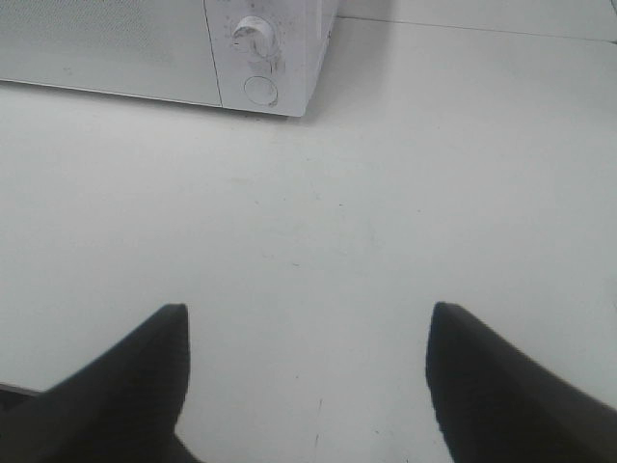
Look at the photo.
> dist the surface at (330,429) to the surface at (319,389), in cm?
Close to 2.8 cm.
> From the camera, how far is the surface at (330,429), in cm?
33.2 cm, roughly.
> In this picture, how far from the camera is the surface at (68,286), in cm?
About 40.6 cm.
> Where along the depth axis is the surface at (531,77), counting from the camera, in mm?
594 mm, roughly.
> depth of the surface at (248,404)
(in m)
The surface at (248,404) sits about 0.343 m away.
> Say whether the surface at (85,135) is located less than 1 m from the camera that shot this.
Yep
